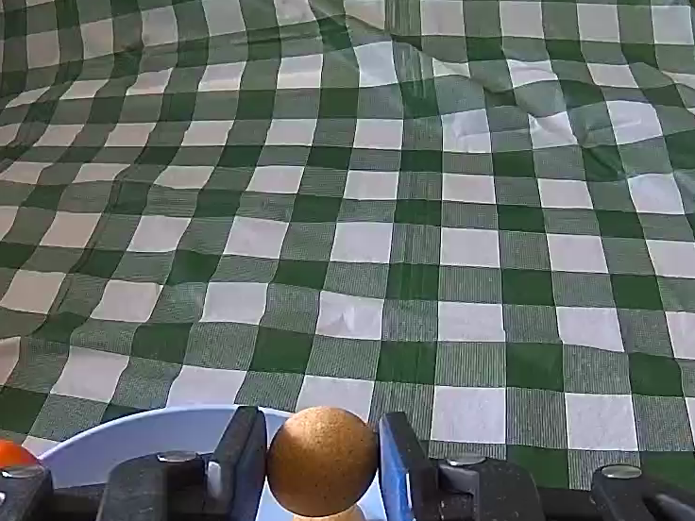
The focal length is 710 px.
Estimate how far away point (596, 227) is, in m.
0.396
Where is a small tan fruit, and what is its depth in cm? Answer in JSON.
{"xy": [322, 456], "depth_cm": 12.1}
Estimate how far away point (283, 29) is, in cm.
52.1
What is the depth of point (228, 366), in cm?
33.6
